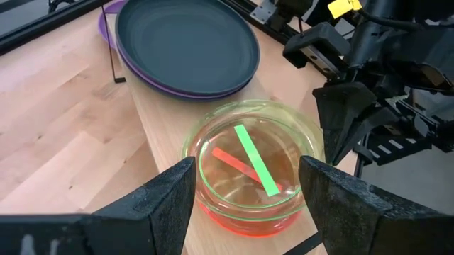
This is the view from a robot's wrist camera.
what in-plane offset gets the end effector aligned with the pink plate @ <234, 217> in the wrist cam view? left: 0.2 in, then down: 4.9 in
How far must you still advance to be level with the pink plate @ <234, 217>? 4.4 in
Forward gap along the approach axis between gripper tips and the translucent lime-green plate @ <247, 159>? 6.7 in
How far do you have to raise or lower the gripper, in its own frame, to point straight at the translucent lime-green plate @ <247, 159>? down: 3.3 in
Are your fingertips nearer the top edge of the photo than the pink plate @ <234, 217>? yes
